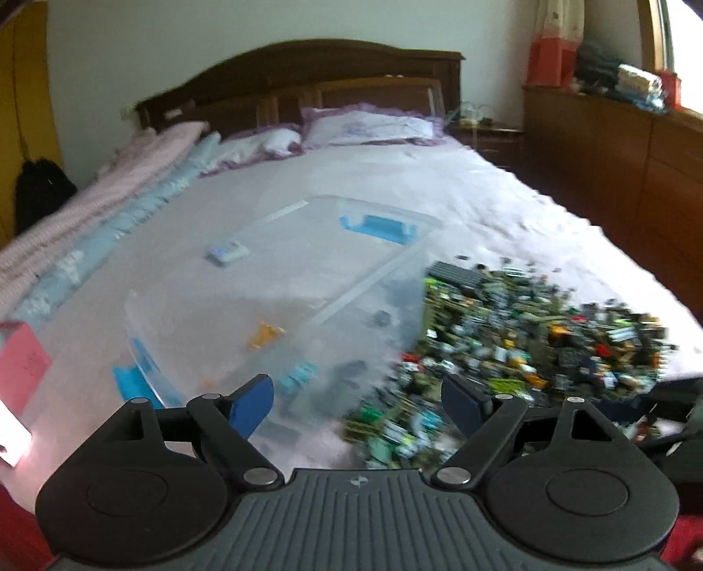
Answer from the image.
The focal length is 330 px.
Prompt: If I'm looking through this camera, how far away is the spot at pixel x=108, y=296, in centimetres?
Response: Around 55.1 cm.

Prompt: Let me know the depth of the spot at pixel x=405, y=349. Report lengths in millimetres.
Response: Around 346 mm.

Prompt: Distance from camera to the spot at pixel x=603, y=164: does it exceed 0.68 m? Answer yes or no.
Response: Yes.

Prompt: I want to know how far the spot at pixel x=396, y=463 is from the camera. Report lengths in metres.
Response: Around 0.255 m.

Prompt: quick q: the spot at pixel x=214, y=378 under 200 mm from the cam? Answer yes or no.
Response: No.

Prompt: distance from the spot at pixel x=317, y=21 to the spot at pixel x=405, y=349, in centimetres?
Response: Around 204.0 cm.

